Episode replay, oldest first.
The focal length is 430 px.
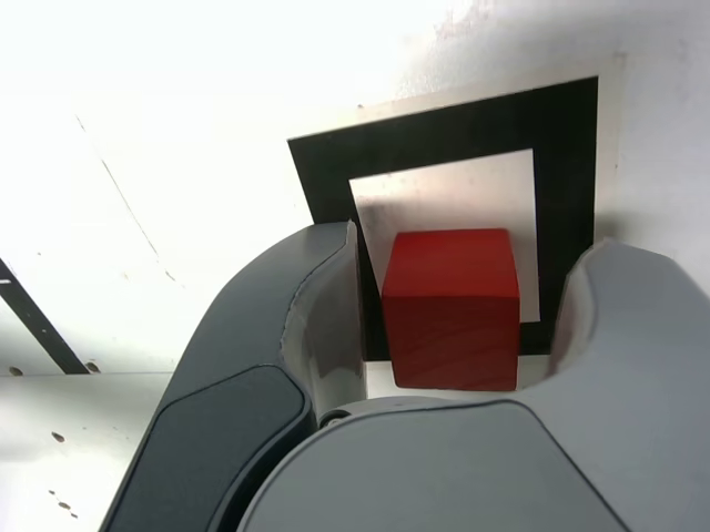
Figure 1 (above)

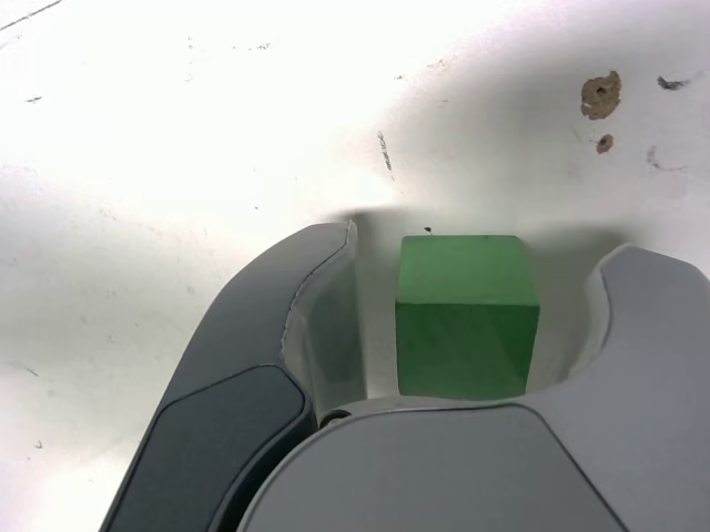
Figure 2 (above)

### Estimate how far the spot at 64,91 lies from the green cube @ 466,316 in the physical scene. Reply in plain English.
Close to 5.9 inches.

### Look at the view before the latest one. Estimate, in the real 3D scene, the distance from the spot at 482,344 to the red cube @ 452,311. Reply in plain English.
Roughly 0.5 inches in a straight line.

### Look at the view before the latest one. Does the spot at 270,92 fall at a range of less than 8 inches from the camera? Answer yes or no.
Yes.

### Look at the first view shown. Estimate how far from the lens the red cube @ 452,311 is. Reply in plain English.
Around 4.9 inches.

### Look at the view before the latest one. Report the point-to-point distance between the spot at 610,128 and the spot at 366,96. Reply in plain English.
2.9 inches

